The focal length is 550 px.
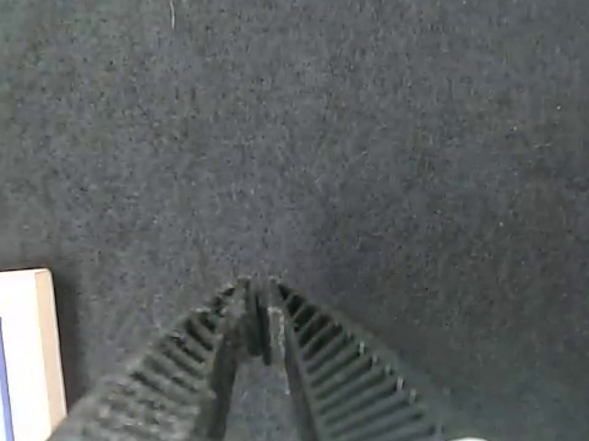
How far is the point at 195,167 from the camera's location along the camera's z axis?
143mm

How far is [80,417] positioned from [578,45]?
136 mm

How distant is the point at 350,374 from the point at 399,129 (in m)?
0.07

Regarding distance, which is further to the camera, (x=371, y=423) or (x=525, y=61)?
(x=525, y=61)

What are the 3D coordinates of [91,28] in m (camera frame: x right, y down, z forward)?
(-0.052, -0.049, 0.144)

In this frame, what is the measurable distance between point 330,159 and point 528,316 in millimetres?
63

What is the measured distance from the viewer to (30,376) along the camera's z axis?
0.14 meters

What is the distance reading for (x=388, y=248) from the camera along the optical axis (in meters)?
0.14

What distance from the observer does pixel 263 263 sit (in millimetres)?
143

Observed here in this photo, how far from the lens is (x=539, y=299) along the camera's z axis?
139mm

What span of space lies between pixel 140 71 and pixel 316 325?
0.262 ft

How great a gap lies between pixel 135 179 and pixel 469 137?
86 millimetres

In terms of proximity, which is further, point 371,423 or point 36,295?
point 36,295

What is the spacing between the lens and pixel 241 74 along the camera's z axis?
0.14 metres

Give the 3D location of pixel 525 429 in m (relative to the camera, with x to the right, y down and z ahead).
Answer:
(0.058, 0.052, 0.140)

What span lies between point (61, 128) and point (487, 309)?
0.388 feet

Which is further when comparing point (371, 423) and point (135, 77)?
point (135, 77)

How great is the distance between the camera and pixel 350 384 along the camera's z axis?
9.5 cm

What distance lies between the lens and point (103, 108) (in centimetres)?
14.4

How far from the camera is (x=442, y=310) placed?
140 mm

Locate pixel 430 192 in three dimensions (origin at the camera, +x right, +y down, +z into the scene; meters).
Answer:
(0.034, -0.007, 0.140)
